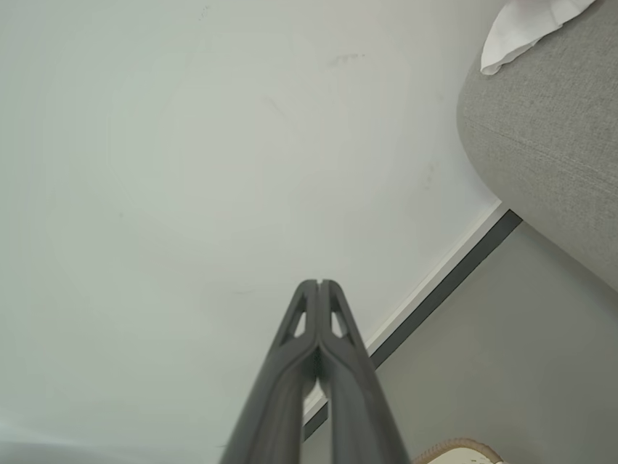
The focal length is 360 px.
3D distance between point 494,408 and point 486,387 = 1.5 inches.
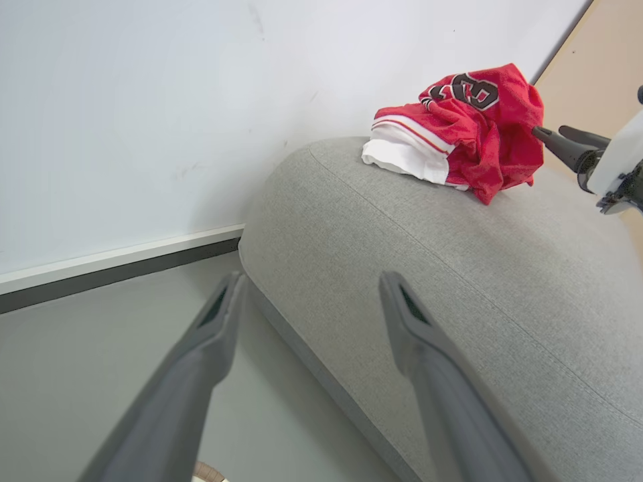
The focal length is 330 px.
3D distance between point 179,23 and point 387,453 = 24.0 inches.
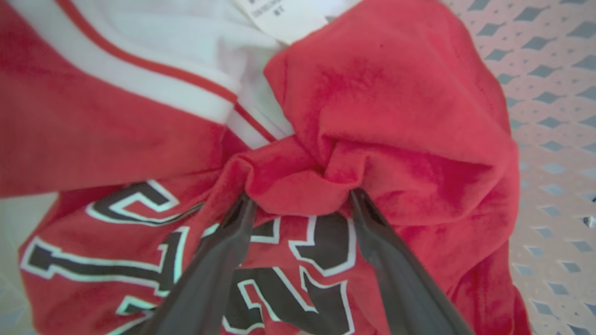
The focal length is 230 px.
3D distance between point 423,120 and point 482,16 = 2.2 inches.
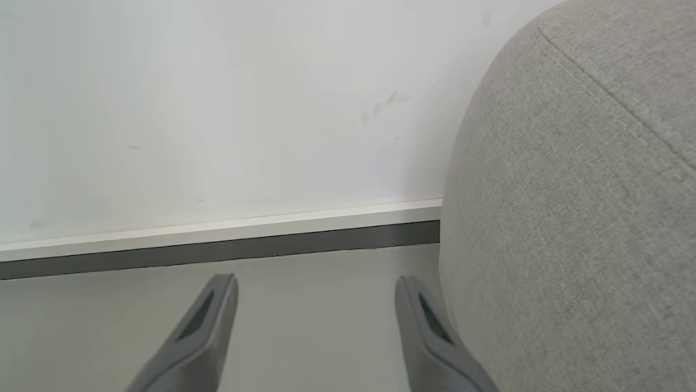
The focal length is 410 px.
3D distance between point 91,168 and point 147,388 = 19.8 inches.
